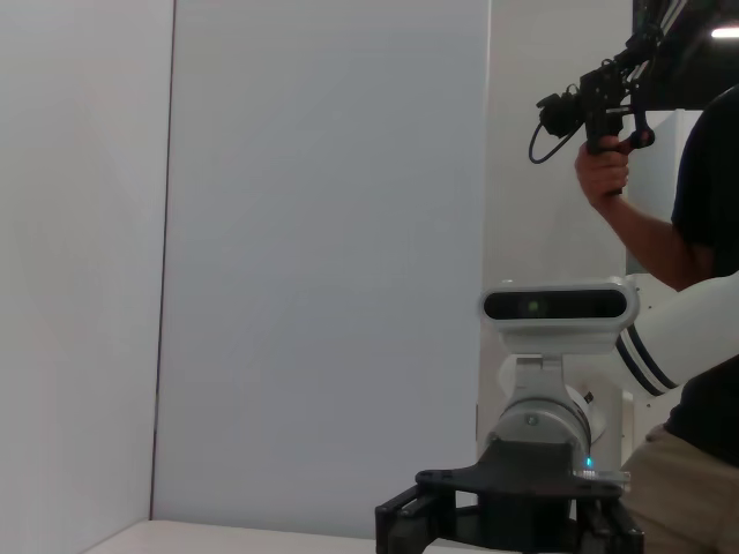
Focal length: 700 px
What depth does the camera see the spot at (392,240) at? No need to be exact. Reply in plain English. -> Relative to the camera, the spot at (392,240) sits at a depth of 832 mm.
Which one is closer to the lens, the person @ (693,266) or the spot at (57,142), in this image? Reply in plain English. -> Between the person @ (693,266) and the spot at (57,142), the one more in the foreground is the spot at (57,142).
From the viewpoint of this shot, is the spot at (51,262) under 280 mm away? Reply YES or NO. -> NO
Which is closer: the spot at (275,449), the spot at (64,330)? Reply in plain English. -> From the camera's viewpoint, the closer of the spot at (275,449) and the spot at (64,330) is the spot at (64,330).
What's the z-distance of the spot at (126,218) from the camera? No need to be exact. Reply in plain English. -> From the lens, the spot at (126,218) is about 768 mm away.
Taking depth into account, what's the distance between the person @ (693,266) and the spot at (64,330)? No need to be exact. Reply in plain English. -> The person @ (693,266) and the spot at (64,330) sit about 824 mm from each other.
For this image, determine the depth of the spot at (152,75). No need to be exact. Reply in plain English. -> The distance from the camera to the spot at (152,75) is 811 mm.
